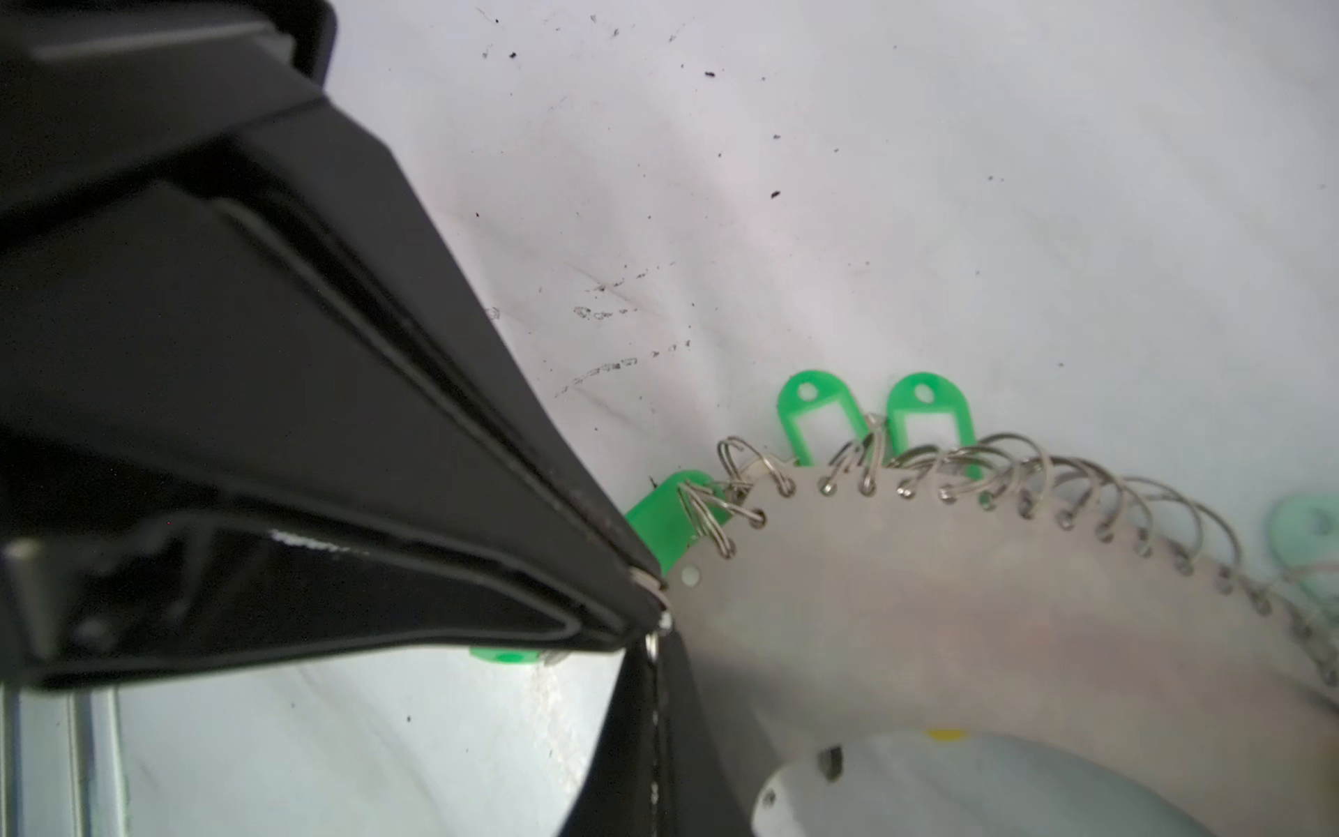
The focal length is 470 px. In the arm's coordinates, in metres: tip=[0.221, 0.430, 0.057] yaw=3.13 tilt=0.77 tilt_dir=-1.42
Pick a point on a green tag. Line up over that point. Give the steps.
Green tag: pixel (811, 390)
Spot straight below the gripper: (670, 626)
Error right in the image ≈ 0.046 m
Error up in the image ≈ 0.065 m
Image right, in the arm's axes = (cos(yaw), sin(yaw)) = (cos(3.13), sin(3.13)) = (-1.000, 0.012)
Image up, in the arm's axes = (-sin(yaw), cos(yaw)) = (-0.012, -1.000)
Move = error right * image right + error up * image up = 0.046 * (-1.000, 0.012) + 0.065 * (-0.012, -1.000) = (-0.047, -0.064) m
Target = tip + move = (0.221, 0.430) + (-0.047, -0.064) = (0.174, 0.366) m
Distance to move = sqrt((-0.047)^2 + (-0.064)^2) = 0.079 m
Lined up before the move (within 0.02 m)? 0.079 >= 0.02, so no
